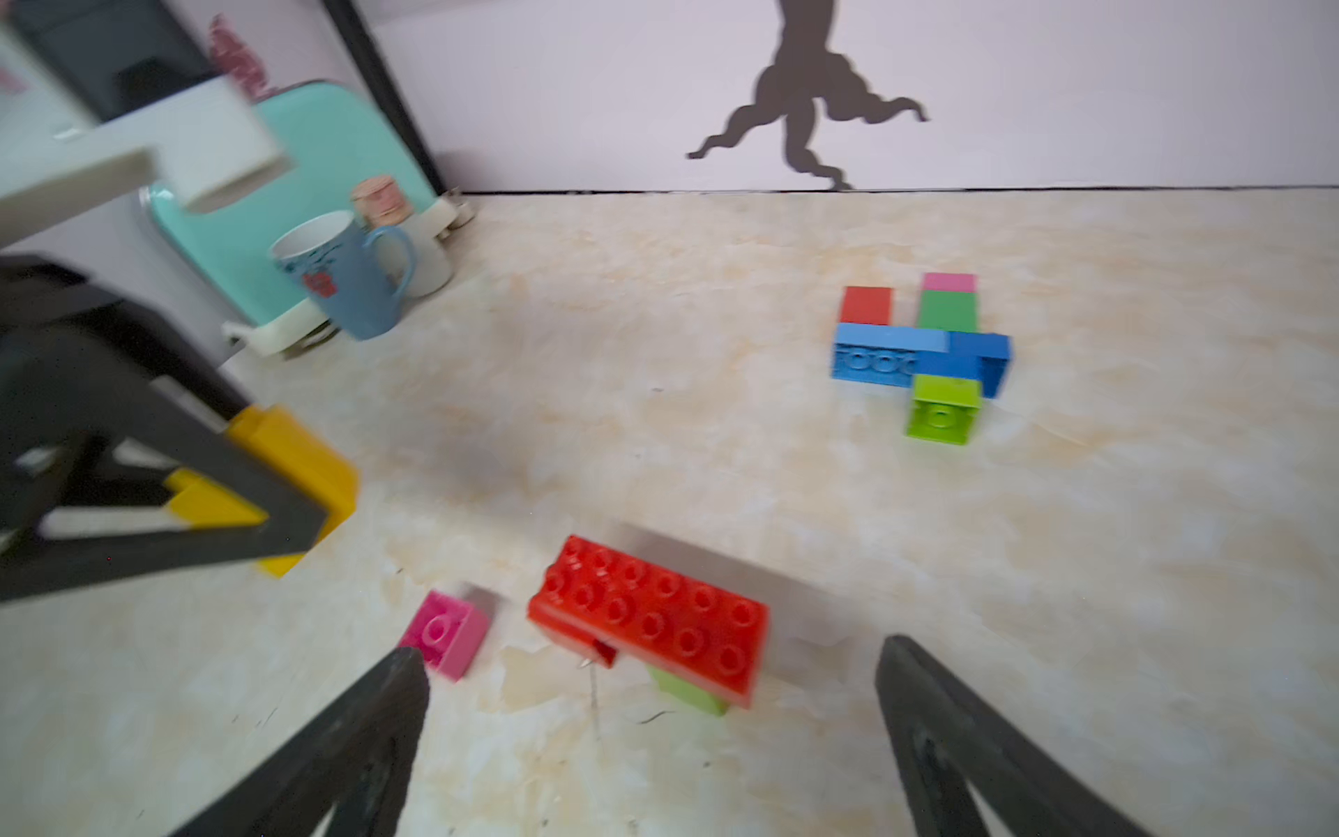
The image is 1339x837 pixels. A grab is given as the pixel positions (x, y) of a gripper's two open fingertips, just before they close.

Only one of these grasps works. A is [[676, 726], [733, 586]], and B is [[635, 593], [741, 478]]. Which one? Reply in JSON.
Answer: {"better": "A", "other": "finger_hits_object"}

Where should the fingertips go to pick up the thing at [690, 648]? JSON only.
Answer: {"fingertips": [[629, 695], [679, 569]]}

